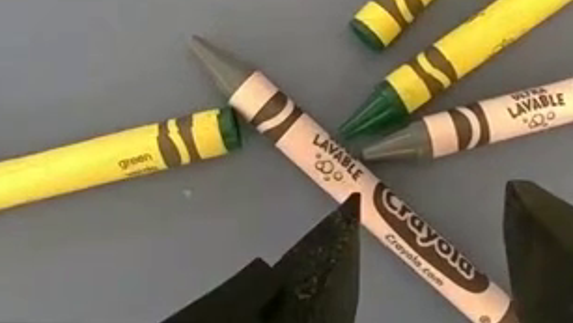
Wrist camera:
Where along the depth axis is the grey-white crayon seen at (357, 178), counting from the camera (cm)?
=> around 11.5 cm
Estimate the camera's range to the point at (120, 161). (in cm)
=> around 11.4 cm
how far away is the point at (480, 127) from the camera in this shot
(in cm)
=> around 11.2 cm
